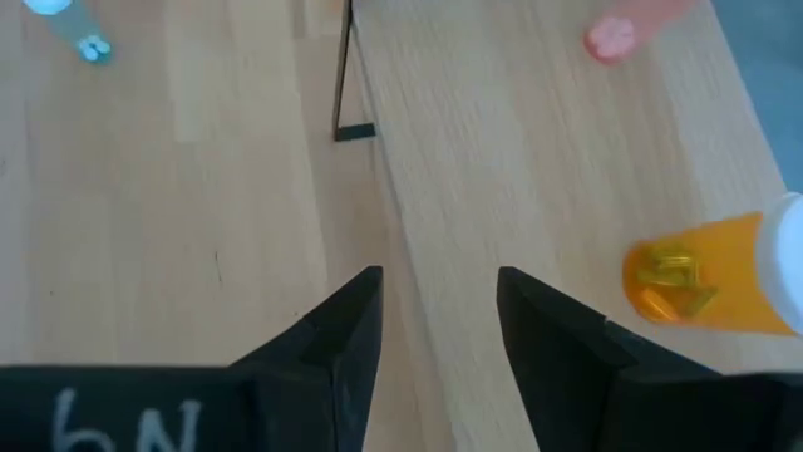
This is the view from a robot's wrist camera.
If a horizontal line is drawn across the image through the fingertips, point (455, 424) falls below it.
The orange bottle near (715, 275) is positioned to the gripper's right.
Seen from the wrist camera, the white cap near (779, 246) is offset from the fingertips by 3.9 inches to the right.
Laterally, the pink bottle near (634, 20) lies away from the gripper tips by 3.7 inches to the right.
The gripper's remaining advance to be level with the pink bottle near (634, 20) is 4.1 inches.
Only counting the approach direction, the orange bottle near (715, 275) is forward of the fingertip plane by 1.2 inches.
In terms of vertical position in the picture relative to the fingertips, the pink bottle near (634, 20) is further up.
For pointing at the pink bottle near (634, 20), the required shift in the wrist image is up.
